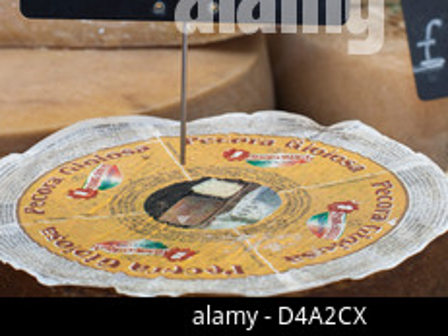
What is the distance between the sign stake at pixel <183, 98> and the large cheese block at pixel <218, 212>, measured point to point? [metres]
Around 0.054 metres.
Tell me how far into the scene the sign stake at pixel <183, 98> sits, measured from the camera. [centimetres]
Around 60.8 centimetres.
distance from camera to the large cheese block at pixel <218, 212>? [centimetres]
Around 56.9 centimetres.
